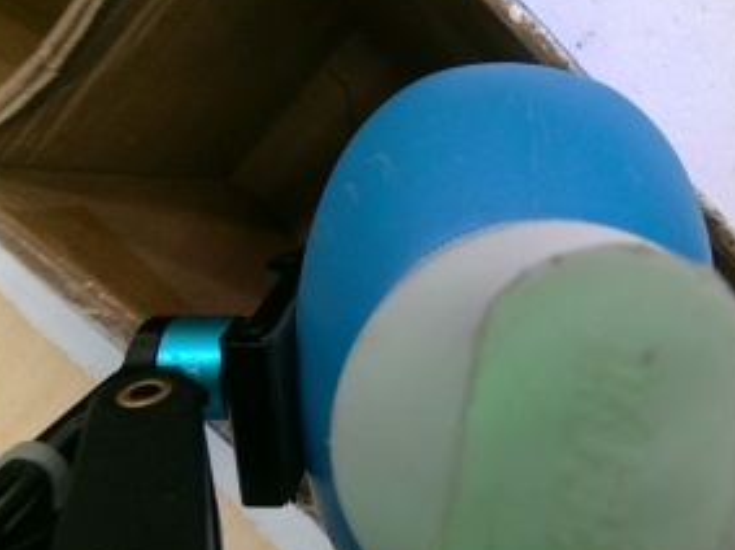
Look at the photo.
1. Measure the open blue box @ [180, 159] to the point at [112, 125], straight line.
5.6 centimeters
2. Give the depth of the point at [123, 201] relative to the camera.
15.8 centimeters
3. So how far away from us is the point at [63, 86] in this picture?
11.8 centimeters
4. What's the distance between the point at [692, 35] and the point at [27, 195]?
26.5 centimeters
5. Checking: how far is the point at [63, 86] from the point at [242, 143]?
13.3 centimeters
6. how far away is the open blue box @ [180, 159] from the camera in this shot
20.1 centimeters
7. Estimate how far from the lens the point at [242, 143] is.
25.0 centimeters
8. So is the point at [112, 125] further from the camera than 10 centimeters, would you say? Reply YES or NO.
YES
